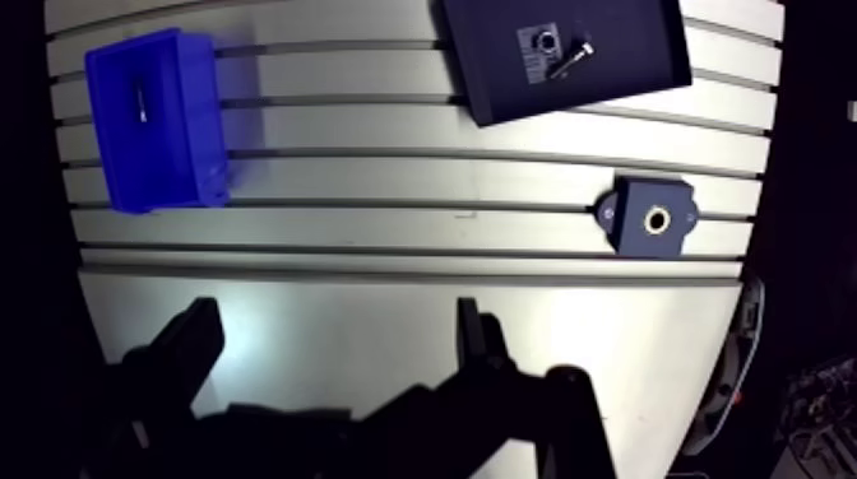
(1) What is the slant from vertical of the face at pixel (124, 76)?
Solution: Roughly 1°.
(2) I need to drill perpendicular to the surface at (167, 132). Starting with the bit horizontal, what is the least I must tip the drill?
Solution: Roughly 86°.
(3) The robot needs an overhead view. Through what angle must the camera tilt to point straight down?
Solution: Roughly 22°.
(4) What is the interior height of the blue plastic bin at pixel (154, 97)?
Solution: Roughly 75 mm.
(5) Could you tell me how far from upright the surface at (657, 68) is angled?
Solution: Roughly 90°.
